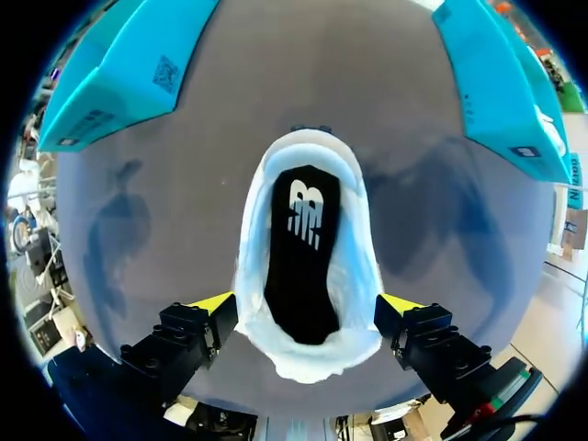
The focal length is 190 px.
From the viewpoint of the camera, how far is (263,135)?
190mm

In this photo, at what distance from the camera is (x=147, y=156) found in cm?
18.5

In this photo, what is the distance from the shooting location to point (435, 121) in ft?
0.618

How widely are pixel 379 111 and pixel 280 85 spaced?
11.9 cm

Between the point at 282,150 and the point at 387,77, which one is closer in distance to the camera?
the point at 282,150

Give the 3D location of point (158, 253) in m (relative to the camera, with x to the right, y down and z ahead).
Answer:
(-0.209, 0.038, 0.212)

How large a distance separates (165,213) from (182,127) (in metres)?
0.112

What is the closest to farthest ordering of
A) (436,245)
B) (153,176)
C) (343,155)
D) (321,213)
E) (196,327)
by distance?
(196,327) → (343,155) → (321,213) → (153,176) → (436,245)

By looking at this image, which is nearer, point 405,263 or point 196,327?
point 196,327

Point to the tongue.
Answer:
(308, 362)

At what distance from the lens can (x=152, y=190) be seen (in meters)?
0.195

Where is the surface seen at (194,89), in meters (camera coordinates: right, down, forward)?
(-0.145, -0.176, 0.171)

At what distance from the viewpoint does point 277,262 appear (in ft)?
0.558

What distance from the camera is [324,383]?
10.60 inches

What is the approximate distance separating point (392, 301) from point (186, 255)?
9.32 inches

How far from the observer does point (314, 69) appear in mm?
174

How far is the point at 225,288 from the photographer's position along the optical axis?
0.734ft

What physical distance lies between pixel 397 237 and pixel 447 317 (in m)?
0.162
